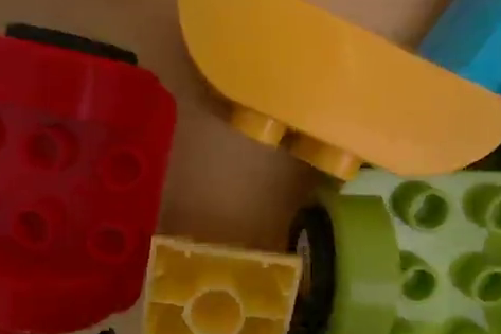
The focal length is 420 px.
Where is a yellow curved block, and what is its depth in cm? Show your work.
Pixel: (332, 69)
Endpoints: (179, 20), (471, 163)
Apparent size = √((471 - 179)² + (163 - 20)²) = 325 px
Real size ≈ 5.9 cm
Distance from the camera = focal length · real size / apparent size = 420 · 5.9 / 325 = 7.6 cm
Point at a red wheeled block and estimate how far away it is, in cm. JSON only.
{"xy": [55, 109], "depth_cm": 7.7}
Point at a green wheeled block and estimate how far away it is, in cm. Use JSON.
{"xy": [447, 292], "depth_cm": 9.0}
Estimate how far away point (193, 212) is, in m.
0.112
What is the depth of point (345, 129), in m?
0.075
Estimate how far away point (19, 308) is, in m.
0.081
